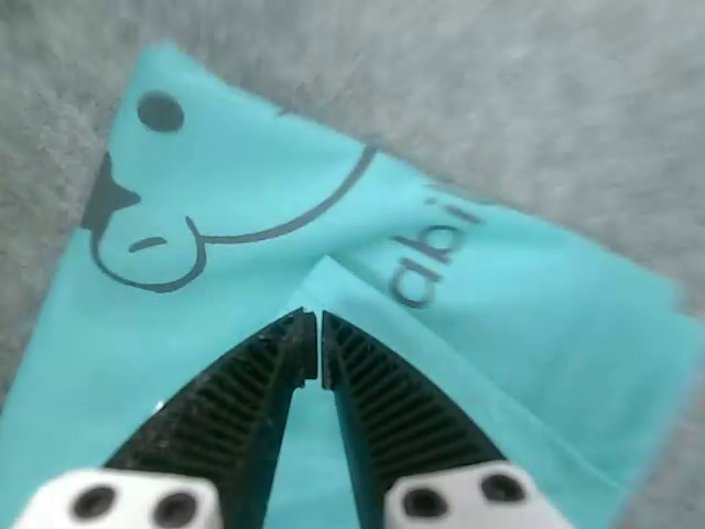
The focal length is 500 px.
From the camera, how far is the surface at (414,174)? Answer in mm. About 157 mm.
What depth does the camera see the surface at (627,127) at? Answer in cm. It's 15.9 cm away.
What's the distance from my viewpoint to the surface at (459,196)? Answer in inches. I'd estimate 6.3 in.
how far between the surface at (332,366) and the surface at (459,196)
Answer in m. About 0.073 m apart.
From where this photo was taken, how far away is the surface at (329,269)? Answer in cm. 15.3 cm, roughly.
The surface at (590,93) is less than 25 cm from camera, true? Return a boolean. true
